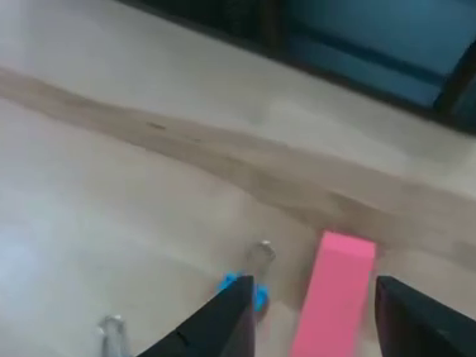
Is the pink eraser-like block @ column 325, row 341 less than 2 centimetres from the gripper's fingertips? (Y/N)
N
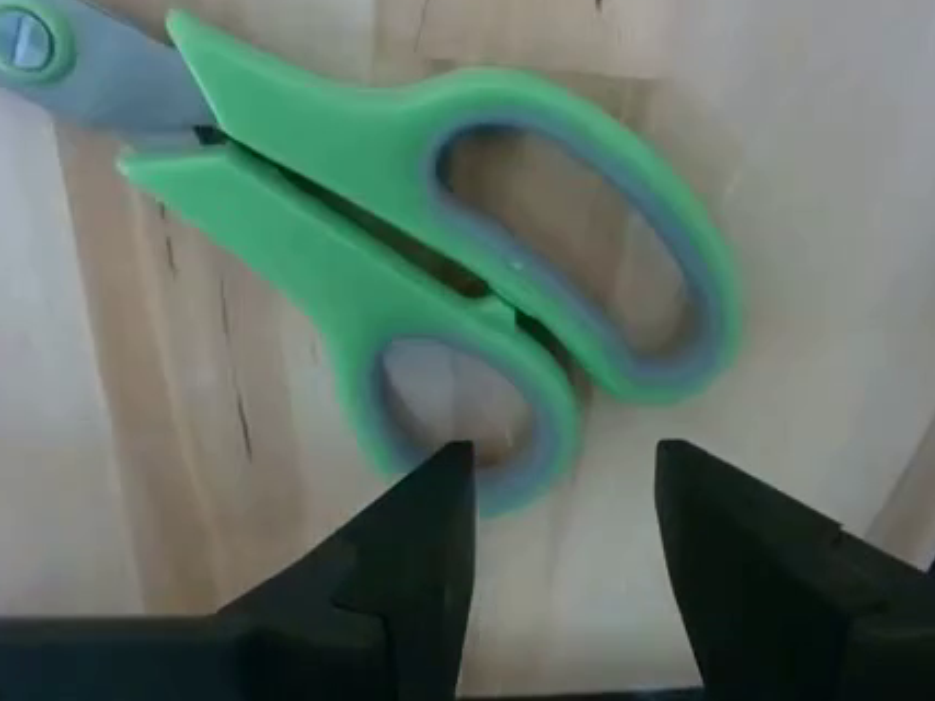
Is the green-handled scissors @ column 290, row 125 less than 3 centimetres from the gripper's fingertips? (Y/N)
N
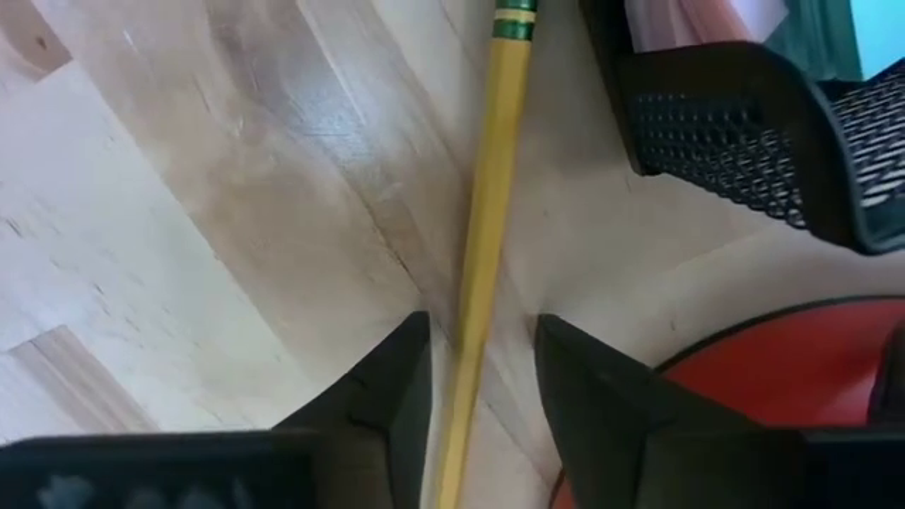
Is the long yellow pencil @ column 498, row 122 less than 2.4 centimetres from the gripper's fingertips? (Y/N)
N
